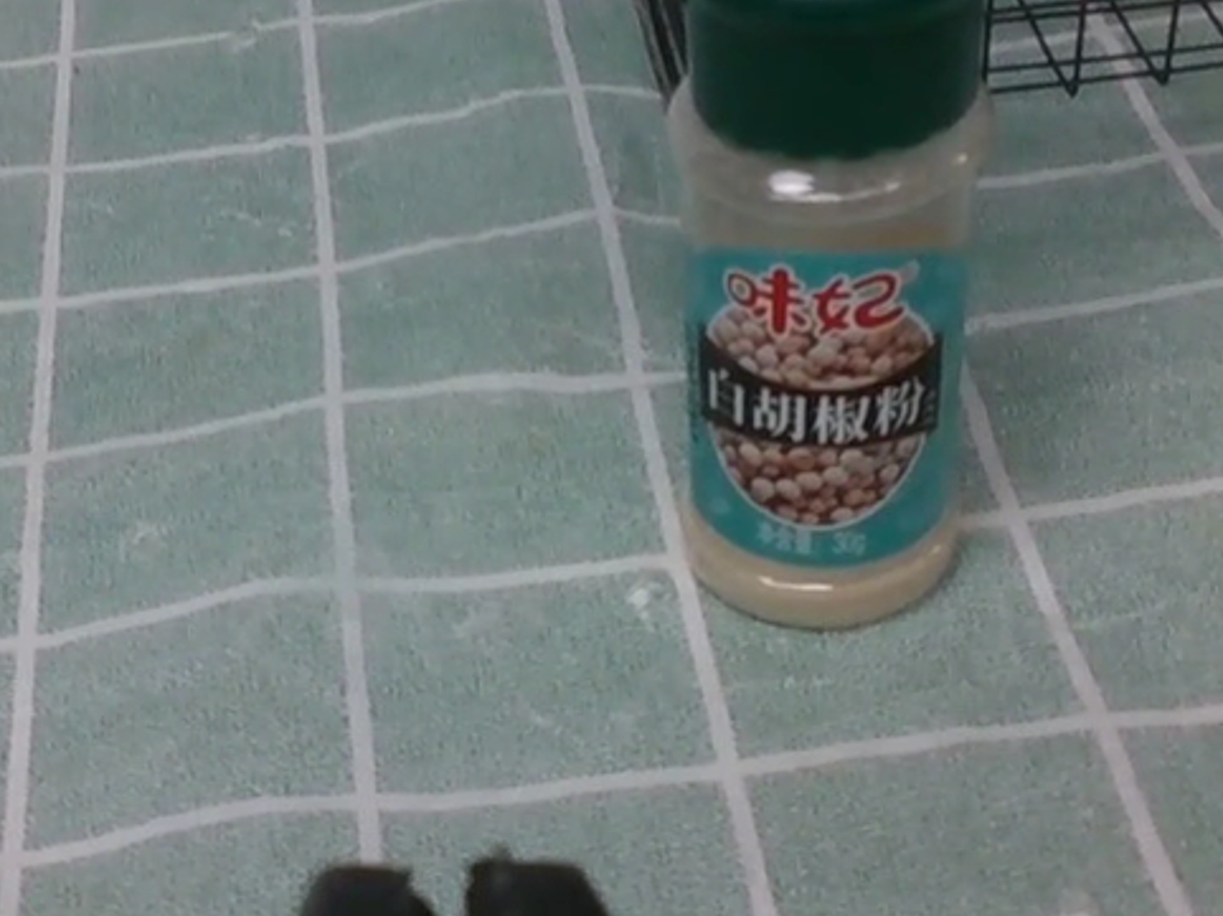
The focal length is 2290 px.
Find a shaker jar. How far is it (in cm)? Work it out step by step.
Location: (828, 255)
Edge pixels: (680, 221), (966, 245)
Apparent span = sqrt((966 - 680)^2 + (245 - 221)^2) = 287 px
Physical span: about 3.4 cm
Distance from the camera = focal length * physical span / apparent span = 2290 * 3.4 / 287 = 27.1 cm
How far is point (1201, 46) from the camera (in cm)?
40.4
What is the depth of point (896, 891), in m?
0.277
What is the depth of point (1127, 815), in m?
0.282
